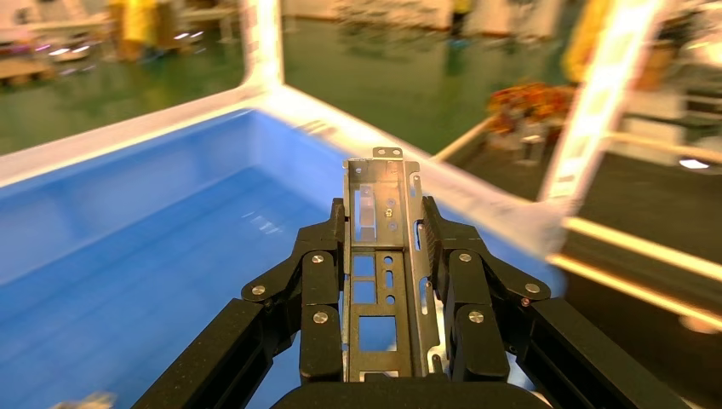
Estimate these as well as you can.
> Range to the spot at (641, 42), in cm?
roughly 31.9 centimetres
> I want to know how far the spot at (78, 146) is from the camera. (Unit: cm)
roughly 36.9 centimetres
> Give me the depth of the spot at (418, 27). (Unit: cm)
roughly 460.2 centimetres
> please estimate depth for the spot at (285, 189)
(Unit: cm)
roughly 41.9 centimetres
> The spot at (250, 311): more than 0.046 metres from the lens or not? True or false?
true
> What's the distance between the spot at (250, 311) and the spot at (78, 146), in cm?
roughly 38.5 centimetres
